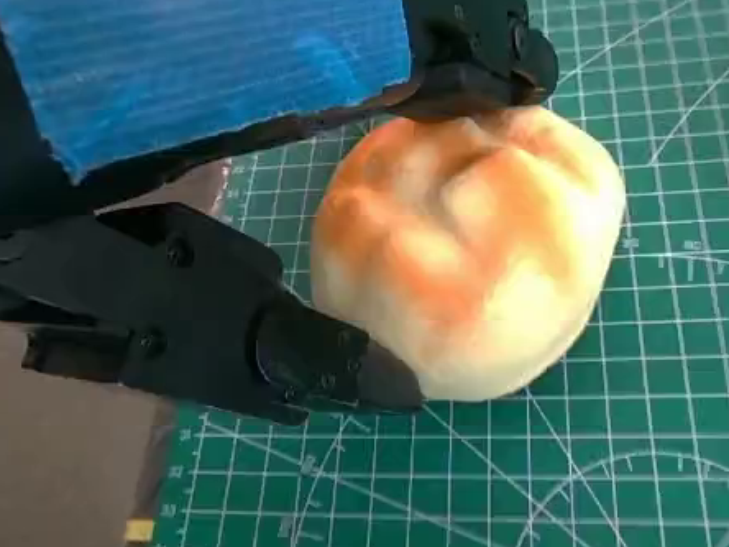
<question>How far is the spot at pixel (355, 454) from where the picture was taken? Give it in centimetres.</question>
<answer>16.5 cm</answer>
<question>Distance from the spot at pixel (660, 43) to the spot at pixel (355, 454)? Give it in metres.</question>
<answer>0.154 m</answer>
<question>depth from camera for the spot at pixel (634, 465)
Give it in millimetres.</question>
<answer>144 mm</answer>
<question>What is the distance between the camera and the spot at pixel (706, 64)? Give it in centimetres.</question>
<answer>18.4 cm</answer>
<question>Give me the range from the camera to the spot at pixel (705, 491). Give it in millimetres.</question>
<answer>138 mm</answer>
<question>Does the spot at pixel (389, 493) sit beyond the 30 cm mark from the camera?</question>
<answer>nope</answer>
